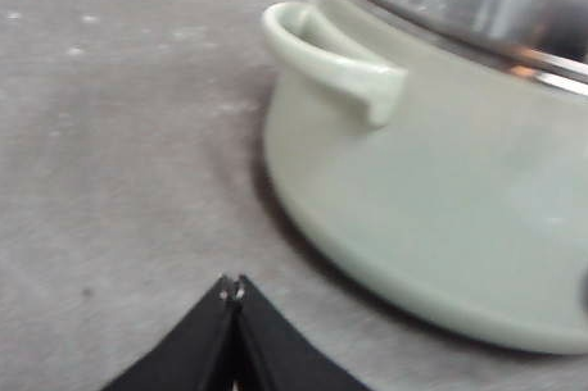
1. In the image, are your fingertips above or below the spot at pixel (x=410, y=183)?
below
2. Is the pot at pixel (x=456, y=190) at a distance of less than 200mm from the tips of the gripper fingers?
yep
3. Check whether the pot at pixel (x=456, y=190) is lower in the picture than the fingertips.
nope
